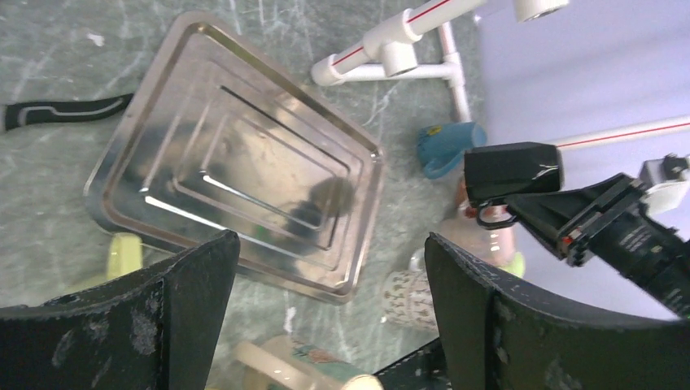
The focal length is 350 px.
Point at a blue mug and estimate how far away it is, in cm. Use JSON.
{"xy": [444, 140], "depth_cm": 61.9}
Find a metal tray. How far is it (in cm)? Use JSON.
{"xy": [236, 156], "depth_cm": 40.8}
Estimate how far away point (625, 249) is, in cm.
34.4
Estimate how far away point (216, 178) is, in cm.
39.0
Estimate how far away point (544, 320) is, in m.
0.061
